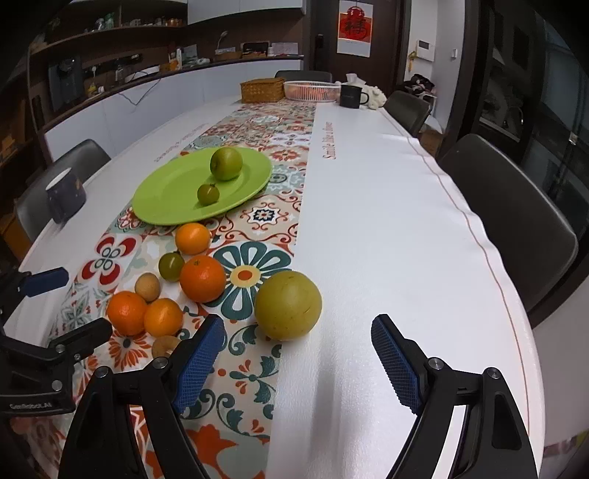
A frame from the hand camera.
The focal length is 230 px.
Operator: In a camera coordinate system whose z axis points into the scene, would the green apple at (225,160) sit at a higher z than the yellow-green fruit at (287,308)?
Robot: Yes.
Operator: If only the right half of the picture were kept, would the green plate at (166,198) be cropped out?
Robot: Yes.
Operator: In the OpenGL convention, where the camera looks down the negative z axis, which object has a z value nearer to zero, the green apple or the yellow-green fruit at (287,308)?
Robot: The yellow-green fruit.
